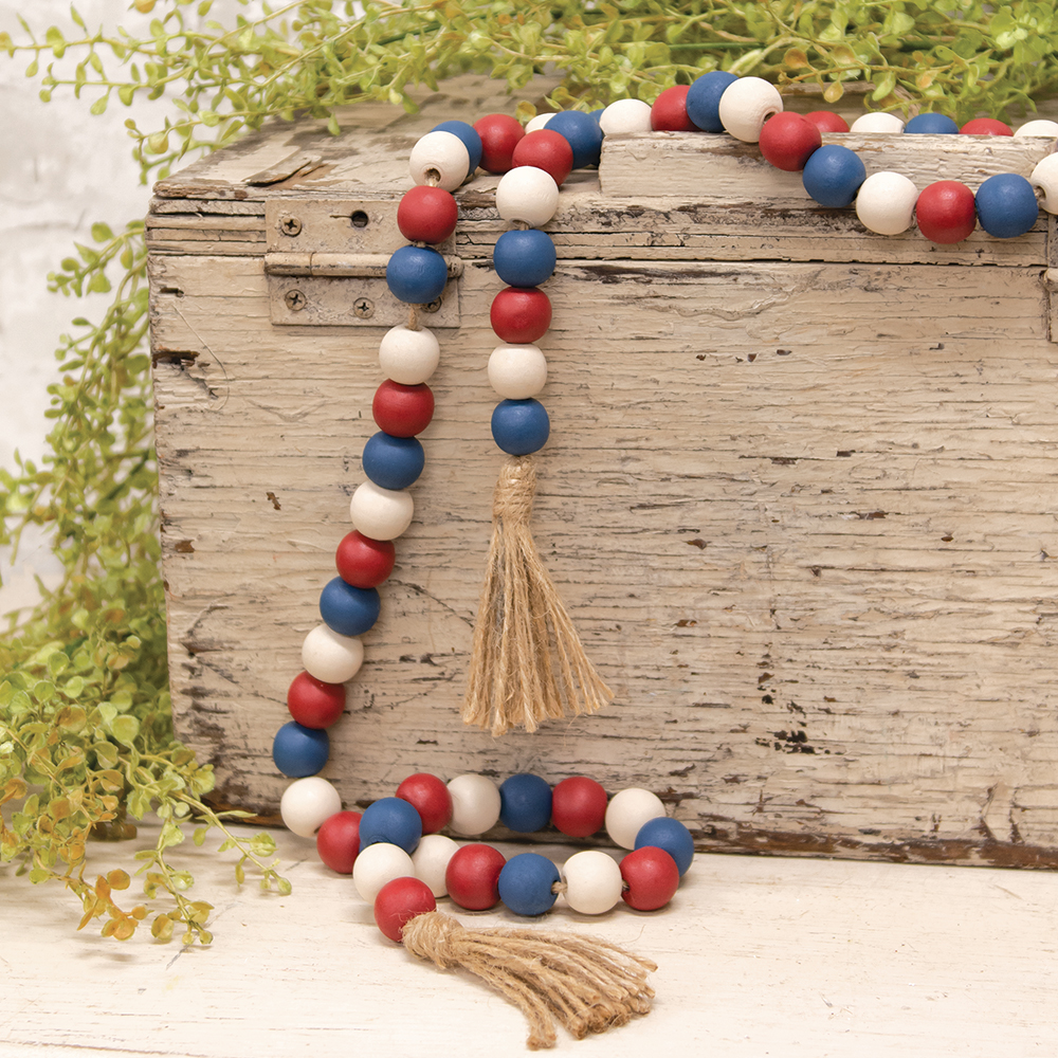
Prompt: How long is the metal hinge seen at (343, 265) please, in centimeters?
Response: 6.7

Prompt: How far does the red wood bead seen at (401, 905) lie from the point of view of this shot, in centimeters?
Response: 55.6

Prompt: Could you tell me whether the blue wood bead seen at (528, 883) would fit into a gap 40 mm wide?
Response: yes

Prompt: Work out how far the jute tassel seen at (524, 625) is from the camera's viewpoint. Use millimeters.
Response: 579

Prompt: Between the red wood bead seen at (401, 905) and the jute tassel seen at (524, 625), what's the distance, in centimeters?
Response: 9.8

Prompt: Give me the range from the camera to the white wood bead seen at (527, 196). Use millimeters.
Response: 564

